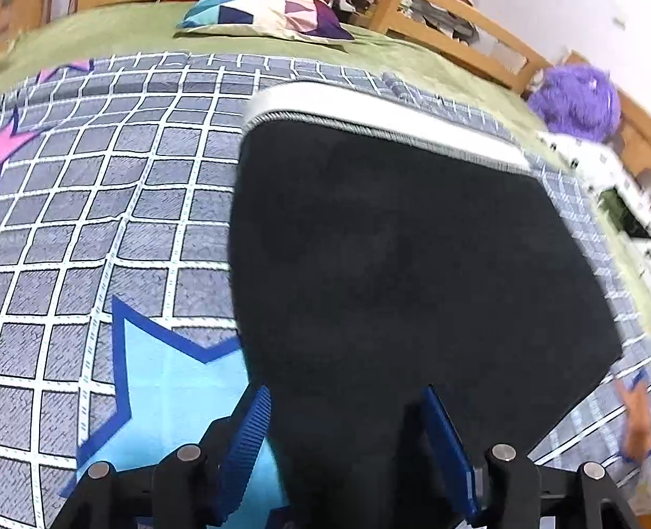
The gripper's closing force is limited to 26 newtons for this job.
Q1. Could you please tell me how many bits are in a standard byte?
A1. Eight bits

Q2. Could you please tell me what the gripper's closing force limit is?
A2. 26 newtons

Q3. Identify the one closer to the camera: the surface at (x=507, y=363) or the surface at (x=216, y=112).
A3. the surface at (x=507, y=363)

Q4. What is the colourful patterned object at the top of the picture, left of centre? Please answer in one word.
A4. Pillow

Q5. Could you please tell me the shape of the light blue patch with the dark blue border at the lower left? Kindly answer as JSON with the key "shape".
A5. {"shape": "star"}

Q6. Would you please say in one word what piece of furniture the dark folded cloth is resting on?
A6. Bed

